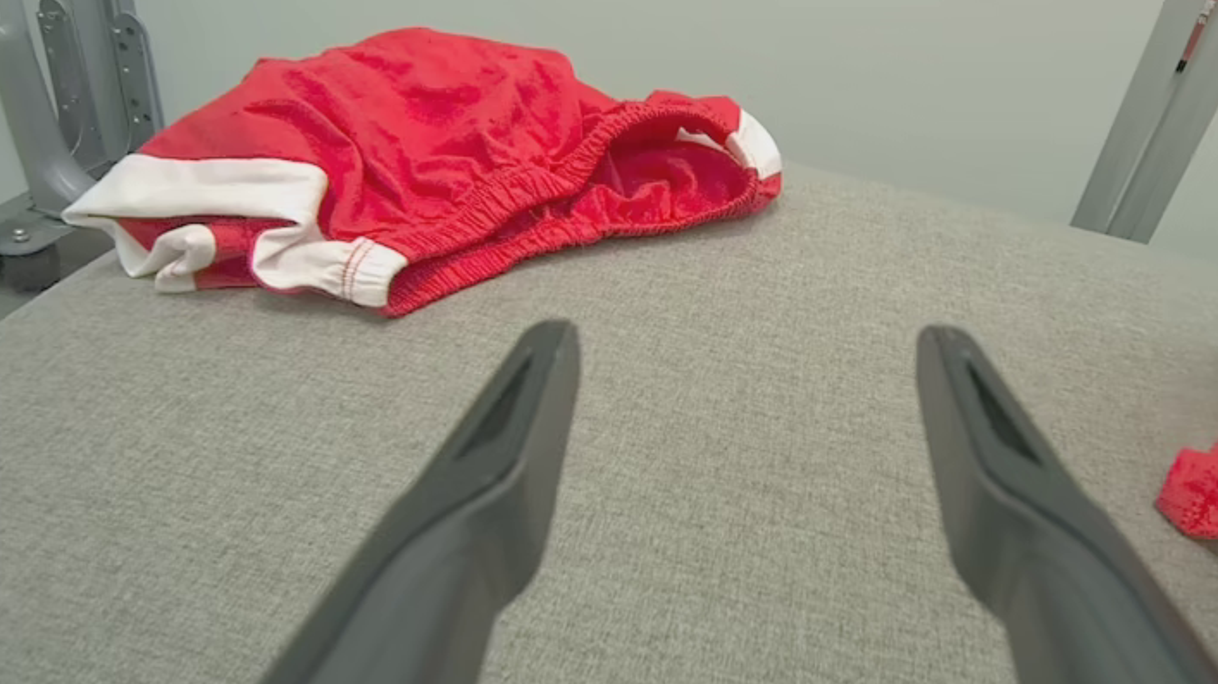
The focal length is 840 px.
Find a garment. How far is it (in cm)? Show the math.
Location: (403, 162)
Opposite edges: (113, 237), (726, 98)
Apparent size = sqrt((726 - 113)^2 + (237 - 98)^2) = 629 px
True size: about 27.0 cm
Distance from the camera = focal length * true size / apparent size = 840 * 27.0 / 629 = 36.1 cm
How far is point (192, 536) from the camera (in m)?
0.22
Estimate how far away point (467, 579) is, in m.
0.07
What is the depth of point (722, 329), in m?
0.32
